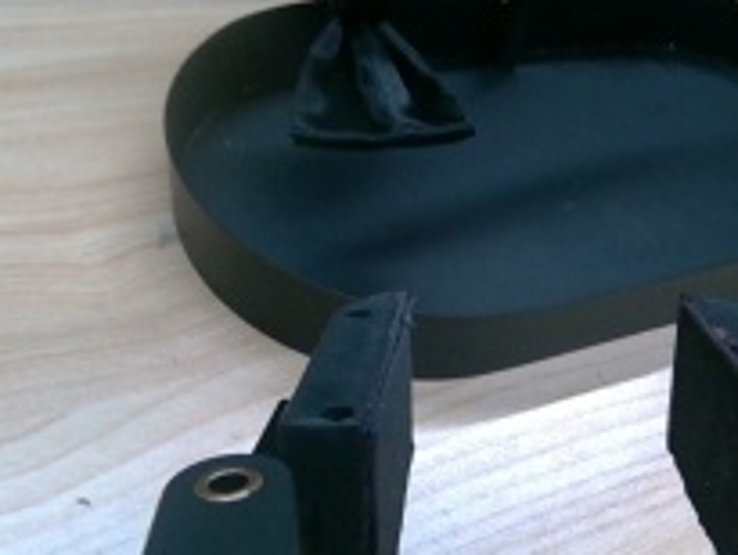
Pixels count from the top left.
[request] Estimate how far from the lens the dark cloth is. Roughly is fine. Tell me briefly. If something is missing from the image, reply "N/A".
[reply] Estimated at 20 cm.
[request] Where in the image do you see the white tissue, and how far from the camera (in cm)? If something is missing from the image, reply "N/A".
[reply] N/A
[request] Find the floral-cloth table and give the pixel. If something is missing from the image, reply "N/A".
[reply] N/A
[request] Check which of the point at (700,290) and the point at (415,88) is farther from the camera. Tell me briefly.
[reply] The point at (700,290).
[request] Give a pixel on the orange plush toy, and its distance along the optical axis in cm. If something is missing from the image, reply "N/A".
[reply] N/A
